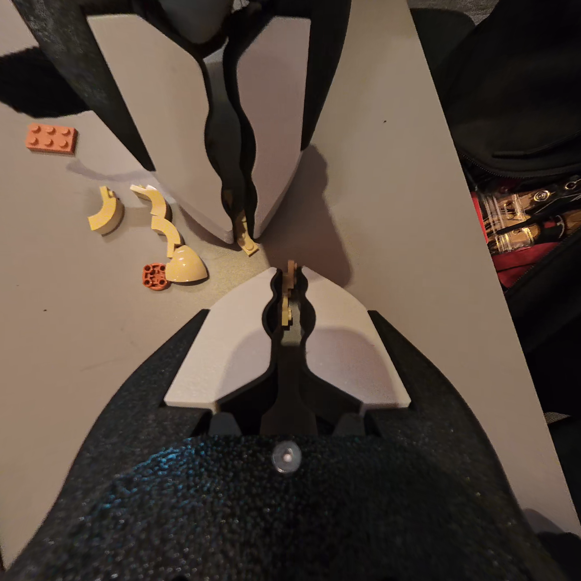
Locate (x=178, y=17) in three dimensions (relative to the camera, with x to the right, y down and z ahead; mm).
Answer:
(-37, -91, 82)

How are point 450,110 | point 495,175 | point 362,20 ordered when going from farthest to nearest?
point 450,110 > point 495,175 > point 362,20

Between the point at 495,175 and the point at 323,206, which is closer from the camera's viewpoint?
the point at 323,206

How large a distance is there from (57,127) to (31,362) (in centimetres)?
13.5

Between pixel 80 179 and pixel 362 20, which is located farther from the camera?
pixel 362 20

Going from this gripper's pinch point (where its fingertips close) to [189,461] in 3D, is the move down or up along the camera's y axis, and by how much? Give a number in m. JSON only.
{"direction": "down", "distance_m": 0.045}

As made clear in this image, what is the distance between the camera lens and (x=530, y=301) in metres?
0.21

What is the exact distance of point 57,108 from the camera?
4.06 inches

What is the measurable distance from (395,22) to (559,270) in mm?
230

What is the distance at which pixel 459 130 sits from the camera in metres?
0.23

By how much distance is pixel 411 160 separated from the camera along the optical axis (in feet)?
0.56

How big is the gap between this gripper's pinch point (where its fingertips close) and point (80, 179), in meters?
0.14

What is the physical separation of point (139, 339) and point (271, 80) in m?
0.14

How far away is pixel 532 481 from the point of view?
5.75 inches

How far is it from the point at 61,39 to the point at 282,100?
0.212 ft

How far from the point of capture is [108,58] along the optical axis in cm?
7.0

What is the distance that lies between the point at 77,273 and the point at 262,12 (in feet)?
0.49

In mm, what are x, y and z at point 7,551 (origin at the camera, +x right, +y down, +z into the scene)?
(-134, 124, 116)

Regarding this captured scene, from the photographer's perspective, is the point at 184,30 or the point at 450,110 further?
the point at 450,110

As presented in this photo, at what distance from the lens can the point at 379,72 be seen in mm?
177

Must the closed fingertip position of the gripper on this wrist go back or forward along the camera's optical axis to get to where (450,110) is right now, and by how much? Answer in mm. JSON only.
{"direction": "forward", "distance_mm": 99}

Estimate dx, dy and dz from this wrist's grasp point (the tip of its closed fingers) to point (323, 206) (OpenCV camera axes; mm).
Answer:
(23, -44, 16)

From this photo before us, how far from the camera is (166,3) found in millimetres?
77

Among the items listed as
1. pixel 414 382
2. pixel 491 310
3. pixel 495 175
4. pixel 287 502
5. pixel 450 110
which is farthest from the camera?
pixel 450 110

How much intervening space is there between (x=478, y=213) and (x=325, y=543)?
0.924 ft

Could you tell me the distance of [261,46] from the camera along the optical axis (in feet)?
0.26

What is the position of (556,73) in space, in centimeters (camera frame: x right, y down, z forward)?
(19.4, -15.8, 17.8)
